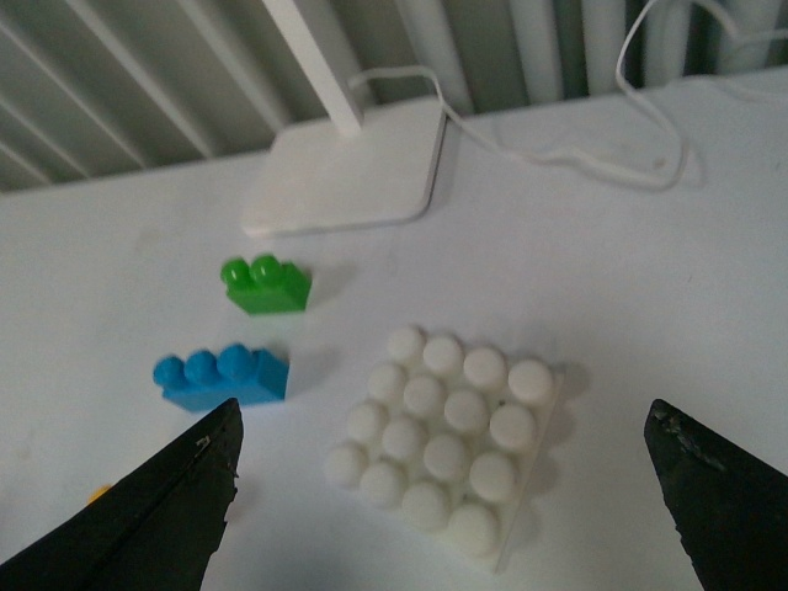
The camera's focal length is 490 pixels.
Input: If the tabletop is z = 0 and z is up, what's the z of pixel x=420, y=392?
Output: 0.022 m.
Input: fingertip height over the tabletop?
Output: 0.223 m.
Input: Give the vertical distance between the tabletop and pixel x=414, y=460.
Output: 0.017 m.
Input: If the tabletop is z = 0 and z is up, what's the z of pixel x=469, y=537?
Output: 0.022 m.
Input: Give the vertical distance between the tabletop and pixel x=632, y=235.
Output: 0.000 m.
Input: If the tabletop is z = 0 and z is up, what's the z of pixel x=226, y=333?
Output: 0.000 m.
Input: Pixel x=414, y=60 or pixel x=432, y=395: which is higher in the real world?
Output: Pixel x=414, y=60.
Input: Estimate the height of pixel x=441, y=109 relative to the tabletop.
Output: 0.019 m.
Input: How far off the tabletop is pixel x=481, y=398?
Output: 0.020 m.
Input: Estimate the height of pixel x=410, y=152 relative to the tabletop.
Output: 0.017 m.
